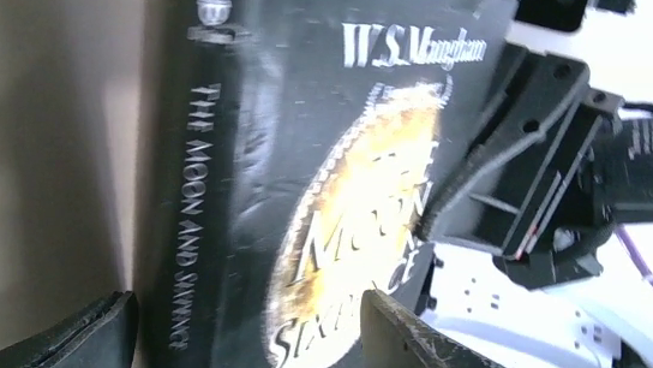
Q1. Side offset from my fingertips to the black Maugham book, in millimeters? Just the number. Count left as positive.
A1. -21

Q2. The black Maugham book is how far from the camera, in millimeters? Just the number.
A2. 124

